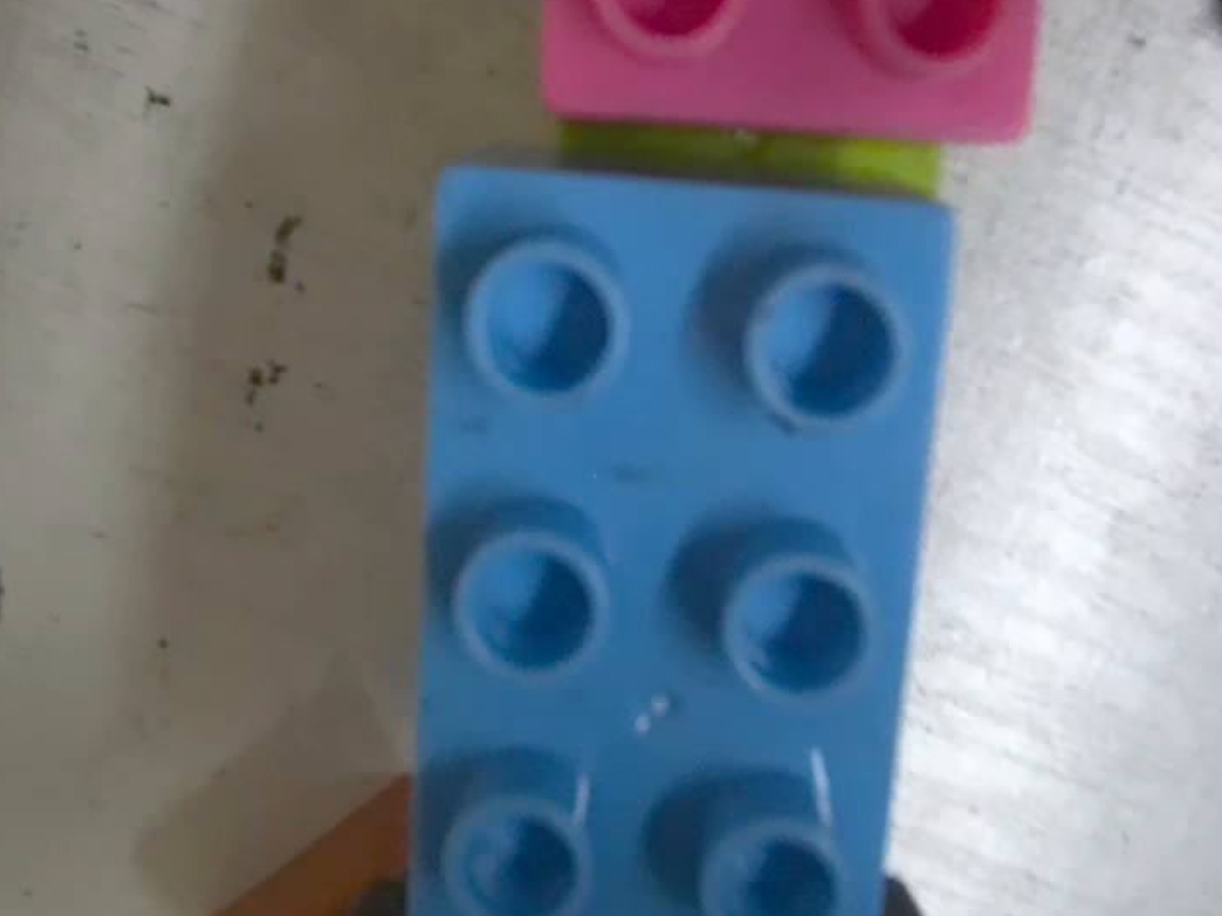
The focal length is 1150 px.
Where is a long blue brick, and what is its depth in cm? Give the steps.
Position in the image: (690, 344)
Edge pixels: (421, 661), (899, 700)
Size in pixels = √((899 − 421)² + (700 − 661)²) = 480 px
Physical size ≈ 3.3 cm
Depth = focal length × physical size / size in pixels = 1150 × 3.3 / 480 = 7.9 cm
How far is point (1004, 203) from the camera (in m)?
0.132
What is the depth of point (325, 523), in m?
0.133
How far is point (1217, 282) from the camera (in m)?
0.133
